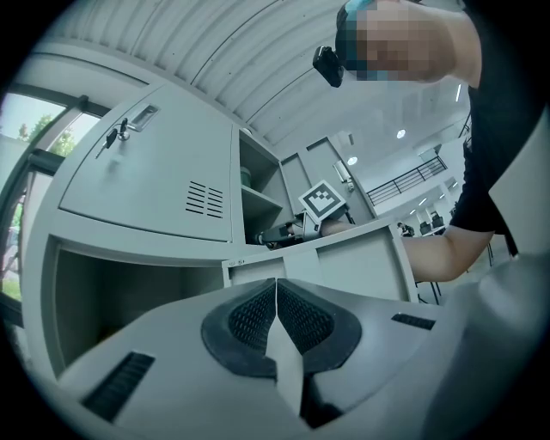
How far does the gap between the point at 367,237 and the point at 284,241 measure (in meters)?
0.150

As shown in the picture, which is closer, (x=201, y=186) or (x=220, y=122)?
(x=201, y=186)

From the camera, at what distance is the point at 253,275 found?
0.183m

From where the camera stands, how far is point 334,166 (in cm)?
45.1

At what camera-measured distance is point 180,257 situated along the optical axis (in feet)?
0.478

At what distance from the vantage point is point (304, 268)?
159 mm

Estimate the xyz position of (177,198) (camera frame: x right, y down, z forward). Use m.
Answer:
(-0.152, -0.032, 0.170)

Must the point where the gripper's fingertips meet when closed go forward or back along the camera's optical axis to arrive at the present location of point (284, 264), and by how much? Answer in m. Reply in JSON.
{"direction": "forward", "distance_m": 0.063}

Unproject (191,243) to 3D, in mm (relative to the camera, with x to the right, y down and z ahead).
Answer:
(-122, 34, 165)

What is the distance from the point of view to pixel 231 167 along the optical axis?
301 mm

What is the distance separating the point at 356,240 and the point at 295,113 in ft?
5.681

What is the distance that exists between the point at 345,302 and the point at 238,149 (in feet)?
1.382

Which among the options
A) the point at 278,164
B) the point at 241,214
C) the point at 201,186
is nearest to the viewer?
the point at 201,186

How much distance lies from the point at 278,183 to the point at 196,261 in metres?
0.496

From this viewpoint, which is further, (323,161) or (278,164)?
(278,164)

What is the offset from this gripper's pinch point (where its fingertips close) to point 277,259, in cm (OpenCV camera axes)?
(-0.7, 0.4, 6.8)

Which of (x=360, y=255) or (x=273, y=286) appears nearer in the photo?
(x=273, y=286)

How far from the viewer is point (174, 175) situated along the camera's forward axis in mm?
177

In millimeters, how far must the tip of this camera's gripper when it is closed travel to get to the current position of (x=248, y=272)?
95

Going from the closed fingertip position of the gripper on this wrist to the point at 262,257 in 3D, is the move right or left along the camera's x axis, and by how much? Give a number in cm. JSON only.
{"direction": "left", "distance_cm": 2.7}

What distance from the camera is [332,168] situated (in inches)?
18.08

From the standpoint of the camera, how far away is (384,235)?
5.67 inches

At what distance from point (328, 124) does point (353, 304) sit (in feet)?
6.617

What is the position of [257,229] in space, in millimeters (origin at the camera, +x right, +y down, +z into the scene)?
(-91, 50, 622)

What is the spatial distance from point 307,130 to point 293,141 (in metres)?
0.244

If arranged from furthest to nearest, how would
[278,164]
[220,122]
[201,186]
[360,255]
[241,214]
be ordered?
[278,164], [220,122], [241,214], [201,186], [360,255]

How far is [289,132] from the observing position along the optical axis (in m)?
1.535
